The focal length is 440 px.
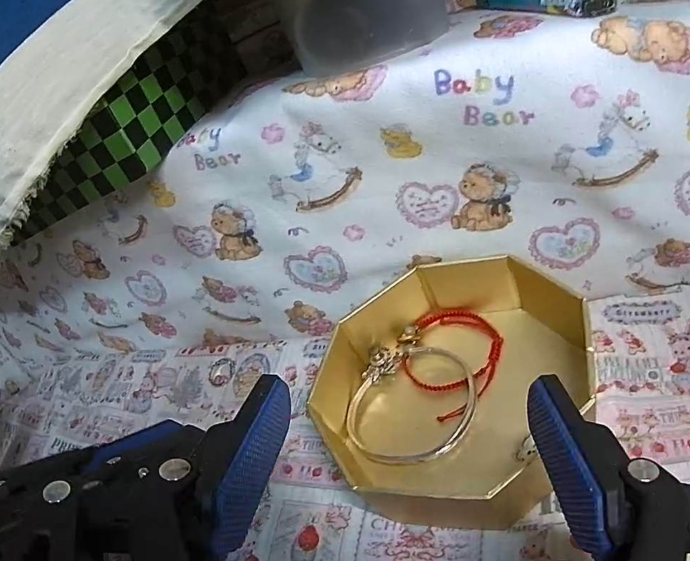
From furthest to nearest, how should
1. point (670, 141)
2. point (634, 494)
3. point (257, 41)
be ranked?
point (257, 41), point (670, 141), point (634, 494)

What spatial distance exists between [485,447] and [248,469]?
0.13 m

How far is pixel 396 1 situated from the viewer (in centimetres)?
15.9

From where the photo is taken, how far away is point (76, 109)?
15.0 cm

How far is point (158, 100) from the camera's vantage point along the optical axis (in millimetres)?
202

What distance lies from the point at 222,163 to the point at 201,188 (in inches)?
0.85

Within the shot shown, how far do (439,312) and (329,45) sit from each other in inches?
5.98

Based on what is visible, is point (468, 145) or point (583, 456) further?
point (468, 145)

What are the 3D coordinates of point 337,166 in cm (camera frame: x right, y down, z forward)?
(-0.4, -5.2, 19.8)

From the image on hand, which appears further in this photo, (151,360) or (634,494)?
(151,360)

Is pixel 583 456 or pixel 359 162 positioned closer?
pixel 583 456

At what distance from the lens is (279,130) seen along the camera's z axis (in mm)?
189

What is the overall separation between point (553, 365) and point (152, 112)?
0.770 ft

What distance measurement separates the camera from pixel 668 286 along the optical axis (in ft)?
0.65

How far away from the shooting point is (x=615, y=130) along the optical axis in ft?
0.47

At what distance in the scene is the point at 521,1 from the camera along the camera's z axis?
162 millimetres

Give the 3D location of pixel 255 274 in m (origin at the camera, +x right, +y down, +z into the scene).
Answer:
(-0.053, -0.003, 0.256)

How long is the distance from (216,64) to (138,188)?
95mm

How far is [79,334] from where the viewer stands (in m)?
0.36

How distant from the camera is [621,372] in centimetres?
17.1

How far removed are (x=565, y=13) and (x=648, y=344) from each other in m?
0.16

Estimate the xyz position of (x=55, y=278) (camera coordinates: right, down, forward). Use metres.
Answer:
(-0.245, 0.000, 0.311)

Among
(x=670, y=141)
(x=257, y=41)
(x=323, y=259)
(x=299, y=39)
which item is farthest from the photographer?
(x=257, y=41)
